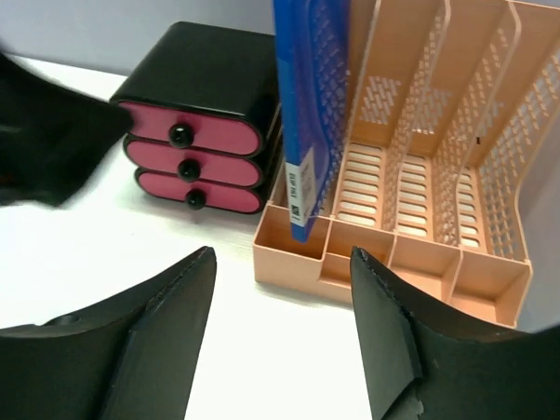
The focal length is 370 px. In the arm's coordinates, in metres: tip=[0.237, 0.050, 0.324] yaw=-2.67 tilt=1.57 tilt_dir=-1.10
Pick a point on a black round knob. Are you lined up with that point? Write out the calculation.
Black round knob: at (180, 132)
Where the gripper would land if lowered straight down: (274, 412)
Gap right in the picture ≈ -0.123 m
Gap up in the picture ≈ 0.257 m
Picture right, in the arm's axes = (cos(yaw), sin(yaw)) = (cos(-2.67), sin(-2.67)) = (-0.891, -0.454)
Picture up, in the arm's axes = (-sin(yaw), cos(yaw)) = (0.454, -0.891)
Move = gap right × picture right + gap up × picture up = -0.123 × (-0.891, -0.454) + 0.257 × (0.454, -0.891) = (0.226, -0.173) m
New position = tip + move = (0.237, 0.050) + (0.226, -0.173) = (0.463, -0.123) m
Length of the move = √(0.226² + (-0.173)²) = 0.285 m
Lined up (within 0.02 m)? 0.285 ≥ 0.02, so no
